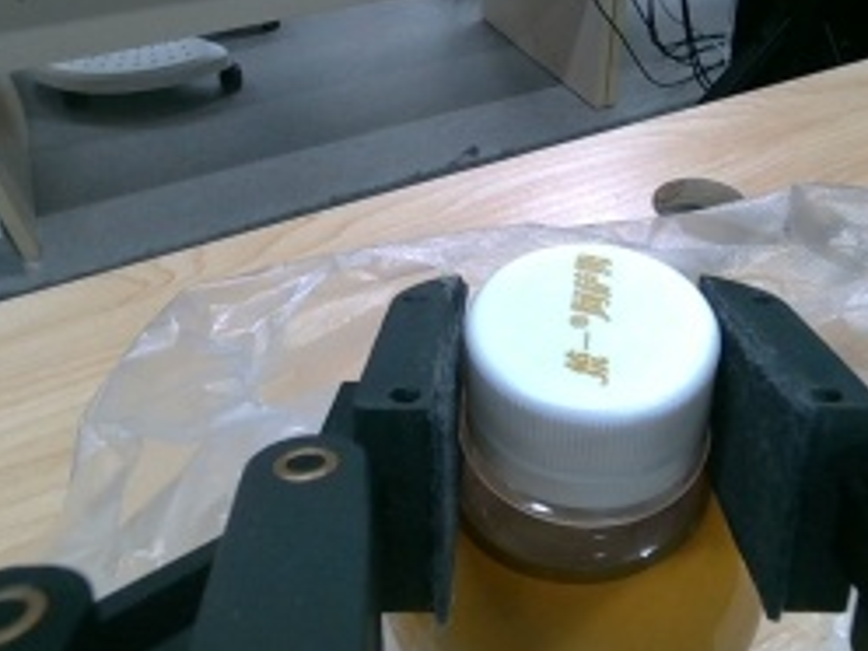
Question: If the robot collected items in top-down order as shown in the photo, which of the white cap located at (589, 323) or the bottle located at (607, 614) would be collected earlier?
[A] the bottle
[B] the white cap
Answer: [B] the white cap

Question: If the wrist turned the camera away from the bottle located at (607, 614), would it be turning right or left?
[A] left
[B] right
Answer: [A] left

